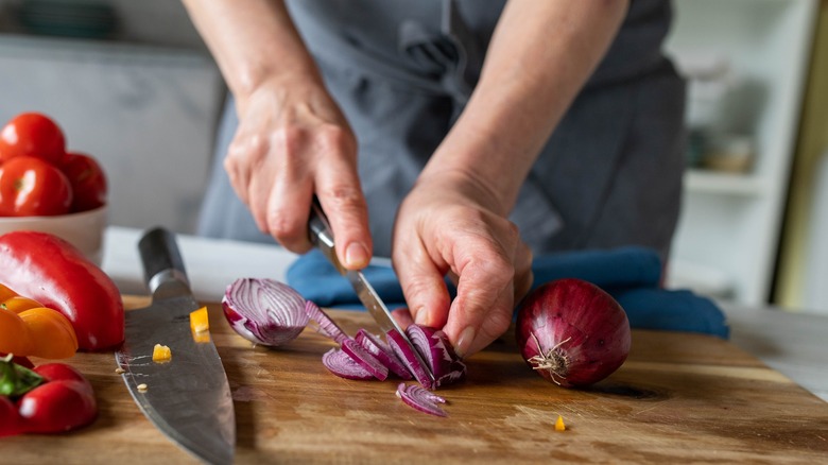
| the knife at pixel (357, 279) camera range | 897 mm. |
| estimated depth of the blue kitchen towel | 999 mm. |
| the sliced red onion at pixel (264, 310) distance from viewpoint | 834 mm. |
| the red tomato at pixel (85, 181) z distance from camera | 981 mm. |
